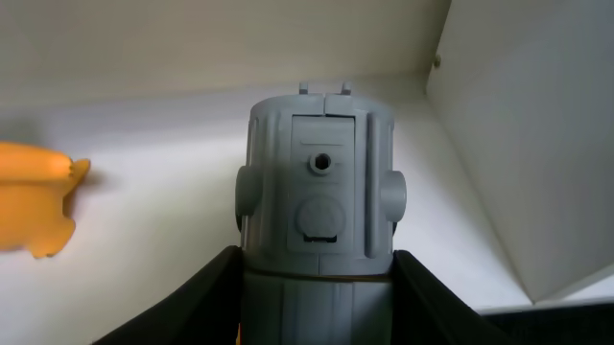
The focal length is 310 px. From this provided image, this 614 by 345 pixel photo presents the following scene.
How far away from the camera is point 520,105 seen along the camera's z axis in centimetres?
15.2

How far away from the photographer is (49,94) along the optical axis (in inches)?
10.49

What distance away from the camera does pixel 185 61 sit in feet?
0.828

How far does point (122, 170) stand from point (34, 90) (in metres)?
0.122

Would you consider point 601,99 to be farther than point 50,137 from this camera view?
No

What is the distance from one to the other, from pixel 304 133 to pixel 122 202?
175mm

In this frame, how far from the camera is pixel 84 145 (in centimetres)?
24.7

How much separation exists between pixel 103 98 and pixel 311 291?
281 mm

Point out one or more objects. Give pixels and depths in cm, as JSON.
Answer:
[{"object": "orange duck", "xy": [34, 205], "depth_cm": 16.5}, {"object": "grey car", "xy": [318, 182], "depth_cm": 8.4}, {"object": "white shelf", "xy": [499, 144], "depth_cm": 17.0}]

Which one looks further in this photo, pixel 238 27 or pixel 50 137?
pixel 50 137

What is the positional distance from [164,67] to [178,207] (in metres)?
0.125

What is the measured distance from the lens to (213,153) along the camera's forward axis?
9.17 inches

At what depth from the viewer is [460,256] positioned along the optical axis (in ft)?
0.567

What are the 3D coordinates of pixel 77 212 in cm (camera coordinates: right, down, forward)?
(-14.9, 2.6, 20.6)

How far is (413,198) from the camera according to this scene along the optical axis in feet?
0.652

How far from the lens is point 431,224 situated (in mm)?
186

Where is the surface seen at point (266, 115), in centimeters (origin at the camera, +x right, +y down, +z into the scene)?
(-1.0, -1.7, 8.9)

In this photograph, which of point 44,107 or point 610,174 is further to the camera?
point 44,107
